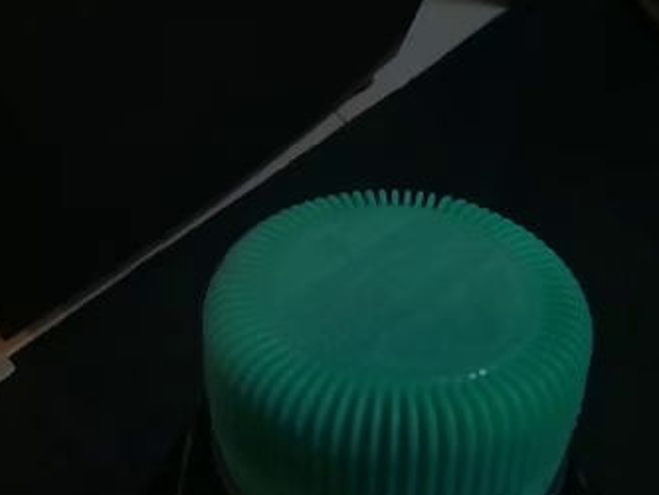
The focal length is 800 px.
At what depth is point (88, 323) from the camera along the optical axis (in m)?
0.594

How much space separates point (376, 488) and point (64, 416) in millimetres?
550

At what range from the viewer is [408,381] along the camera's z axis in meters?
0.062

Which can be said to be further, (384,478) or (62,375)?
(62,375)

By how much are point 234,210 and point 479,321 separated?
0.599 metres

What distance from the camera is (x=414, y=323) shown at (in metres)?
0.066

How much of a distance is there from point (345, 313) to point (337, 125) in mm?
662

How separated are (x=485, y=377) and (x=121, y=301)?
0.570 meters

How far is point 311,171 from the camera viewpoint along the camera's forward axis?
68.9 cm

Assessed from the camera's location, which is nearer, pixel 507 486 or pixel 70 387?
pixel 507 486

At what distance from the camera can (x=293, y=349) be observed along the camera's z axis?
0.063 m

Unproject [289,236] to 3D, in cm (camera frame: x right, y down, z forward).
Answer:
(-0.4, -0.1, 7.3)

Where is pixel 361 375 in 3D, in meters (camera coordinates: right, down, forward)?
(0.002, 0.010, 0.062)

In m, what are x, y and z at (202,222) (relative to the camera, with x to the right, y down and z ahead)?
(-0.103, -0.020, 0.647)

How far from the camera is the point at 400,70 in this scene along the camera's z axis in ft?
2.532

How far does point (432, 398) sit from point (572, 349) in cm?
1.5

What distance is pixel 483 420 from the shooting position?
0.061 metres

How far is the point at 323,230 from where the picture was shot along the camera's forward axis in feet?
0.241

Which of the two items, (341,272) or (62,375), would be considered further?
(62,375)

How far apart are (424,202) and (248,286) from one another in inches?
0.80

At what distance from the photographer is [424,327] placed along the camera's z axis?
6.6 centimetres
